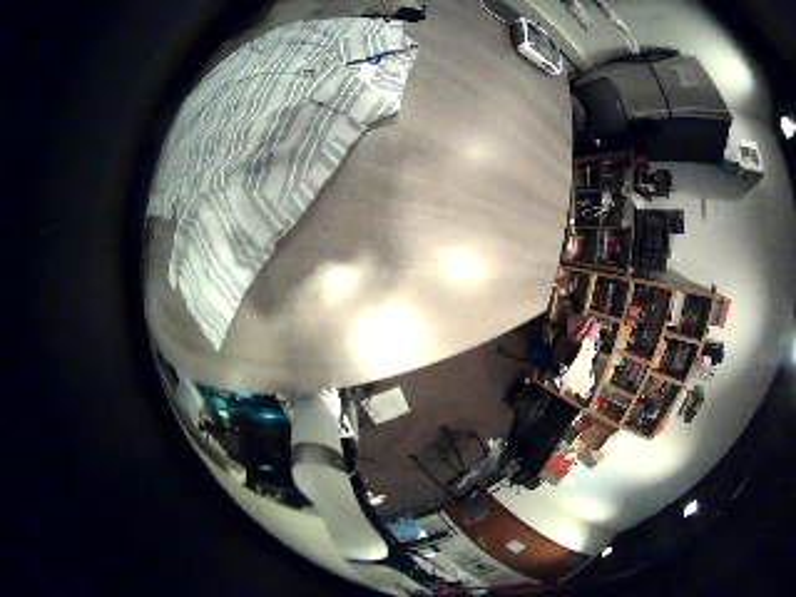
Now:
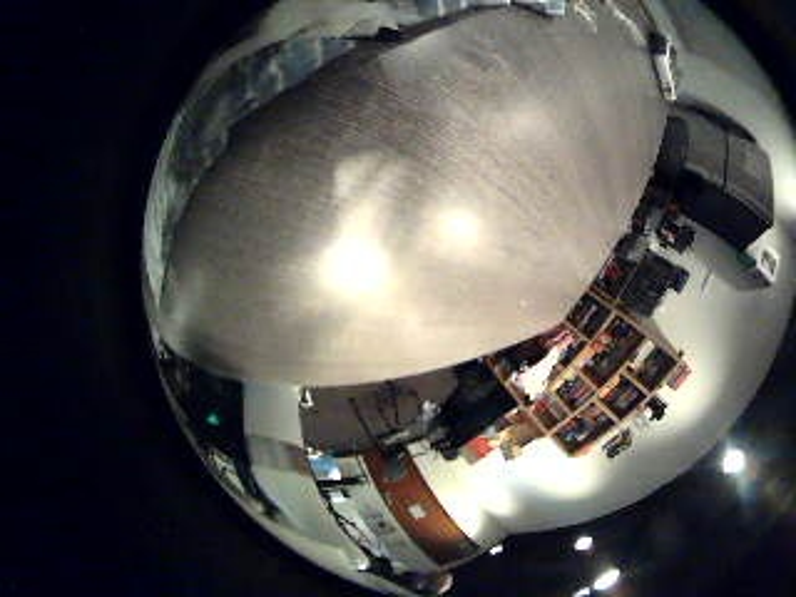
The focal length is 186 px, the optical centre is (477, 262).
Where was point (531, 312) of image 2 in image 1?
[494, 303]
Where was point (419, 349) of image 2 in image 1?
[404, 346]
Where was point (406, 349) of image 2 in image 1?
[395, 347]
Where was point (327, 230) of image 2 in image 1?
[327, 279]
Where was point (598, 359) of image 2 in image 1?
[637, 333]
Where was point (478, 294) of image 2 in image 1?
[428, 297]
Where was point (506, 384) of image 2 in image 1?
[560, 394]
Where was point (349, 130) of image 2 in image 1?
[322, 234]
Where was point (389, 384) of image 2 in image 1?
[445, 431]
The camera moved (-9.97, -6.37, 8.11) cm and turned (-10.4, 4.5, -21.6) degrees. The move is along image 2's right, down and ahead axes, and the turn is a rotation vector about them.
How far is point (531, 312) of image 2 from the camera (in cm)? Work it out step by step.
Match in image 1: (494, 303)
Lens distortion: small
Without the rotation = (494, 303) rotated by (10.4, -4.5, 21.6) degrees = (470, 270)
Parallax in x = 470 - 531 = -61 px
Pixels from centre = 470 - 477 = -7 px
Depth = (focal length · move right - pixels from centre · move ahead) / parallax = (186 · (-9.97) - (-7) · 8.11) / (-61) = (-1854.42 - (-56.77)) / (-61) = -1797.65 / (-61) = 29.5 cm
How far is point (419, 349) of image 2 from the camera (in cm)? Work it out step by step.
Match in image 1: (404, 346)
Lens distortion: small
Without the rotation = (404, 346) rotated by (10.4, -4.5, 21.6) degrees = (371, 277)
Parallax in y = 277 - 349 = -72 px
Pixels from centre = 277 - 262 = 15 px
Depth = (focal length · move down - pixels from centre · move ahead) / parallax = (186 · (-6.37) - 15 · 8.11) / (-72) = (-1184.82 - 121.65) / (-72) = -1306.47 / (-72) = 18.1 cm
